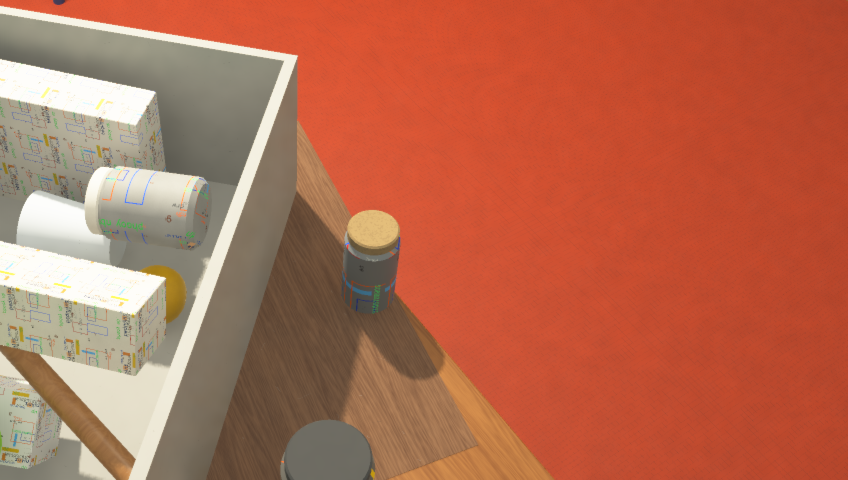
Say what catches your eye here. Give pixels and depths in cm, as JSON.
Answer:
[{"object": "jar", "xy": [370, 261], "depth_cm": 110.3}]

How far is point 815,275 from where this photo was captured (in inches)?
85.36

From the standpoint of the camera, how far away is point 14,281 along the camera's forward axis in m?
0.894

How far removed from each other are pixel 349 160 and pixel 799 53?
4.297ft

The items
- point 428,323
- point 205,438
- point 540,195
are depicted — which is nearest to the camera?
point 205,438

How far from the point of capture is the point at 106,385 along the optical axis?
107.8 centimetres

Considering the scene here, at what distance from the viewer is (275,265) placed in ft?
3.989

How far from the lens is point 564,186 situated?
227.3cm

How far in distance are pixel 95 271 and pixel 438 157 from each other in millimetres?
1428

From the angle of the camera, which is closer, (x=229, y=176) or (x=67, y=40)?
(x=67, y=40)

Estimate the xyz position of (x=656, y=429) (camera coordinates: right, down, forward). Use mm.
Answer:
(434, 354, 1866)

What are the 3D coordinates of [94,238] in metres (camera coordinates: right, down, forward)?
(-0.371, -0.002, 1.125)

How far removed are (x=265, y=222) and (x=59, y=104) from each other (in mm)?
264

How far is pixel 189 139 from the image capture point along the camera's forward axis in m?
1.243

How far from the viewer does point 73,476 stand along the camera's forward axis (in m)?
1.005

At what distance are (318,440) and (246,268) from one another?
23.0cm

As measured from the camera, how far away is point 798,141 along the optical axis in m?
2.462

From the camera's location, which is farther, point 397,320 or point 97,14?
point 97,14
